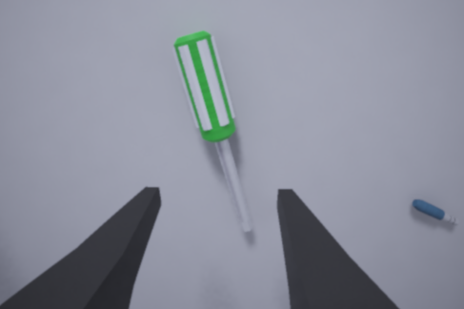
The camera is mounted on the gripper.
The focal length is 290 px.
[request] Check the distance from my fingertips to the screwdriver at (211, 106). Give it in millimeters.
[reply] 52 millimetres
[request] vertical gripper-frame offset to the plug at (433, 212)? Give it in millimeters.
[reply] down: 57 millimetres
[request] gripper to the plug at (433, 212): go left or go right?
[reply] right
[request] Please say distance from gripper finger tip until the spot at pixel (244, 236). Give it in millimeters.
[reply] 107 millimetres
